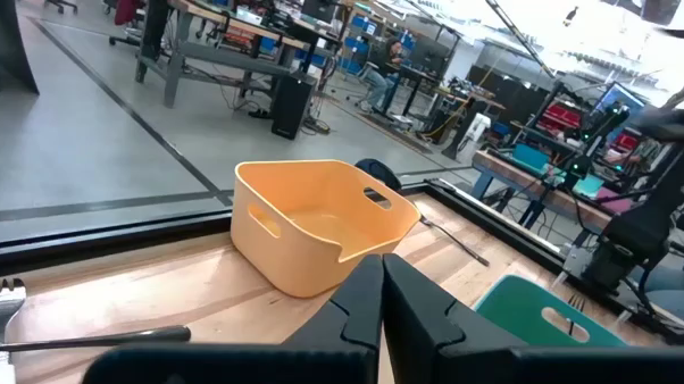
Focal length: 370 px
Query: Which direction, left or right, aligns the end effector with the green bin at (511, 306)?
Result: Right.
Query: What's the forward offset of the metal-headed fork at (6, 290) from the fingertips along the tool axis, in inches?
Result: 4.2 inches.
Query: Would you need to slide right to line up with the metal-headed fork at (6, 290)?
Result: No.
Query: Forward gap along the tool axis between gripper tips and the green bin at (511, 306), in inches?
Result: 9.1 inches.
